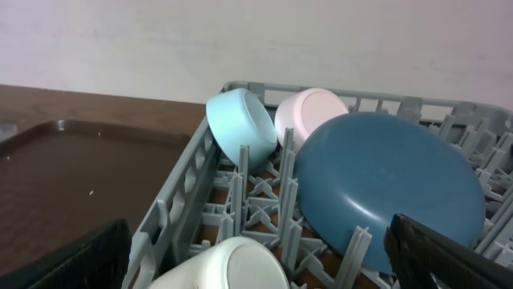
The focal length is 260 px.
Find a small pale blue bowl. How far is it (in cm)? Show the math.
Pixel: (241, 124)
Opposite edges: (224, 92), (260, 163)
Apparent size = √((260 − 224)² + (163 − 92)²) = 80 px
True size ≈ 10.7 cm
Depth = focal length × true size / apparent size = 260 × 10.7 / 80 = 34.8 cm
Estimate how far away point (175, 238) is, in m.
0.230
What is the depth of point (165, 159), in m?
0.415
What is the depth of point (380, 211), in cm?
22.5
